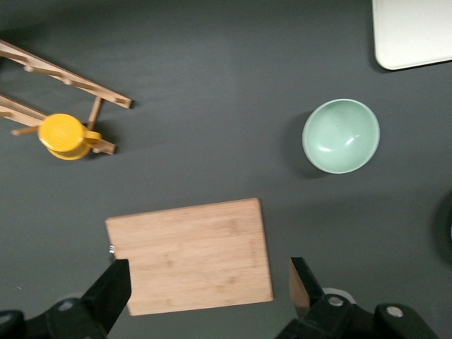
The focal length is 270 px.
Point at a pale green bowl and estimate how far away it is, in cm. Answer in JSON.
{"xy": [341, 131], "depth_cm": 53.3}
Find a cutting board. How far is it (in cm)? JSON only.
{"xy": [196, 257], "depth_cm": 59.5}
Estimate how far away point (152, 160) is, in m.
0.572
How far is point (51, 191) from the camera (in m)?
0.595
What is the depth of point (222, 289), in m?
0.607
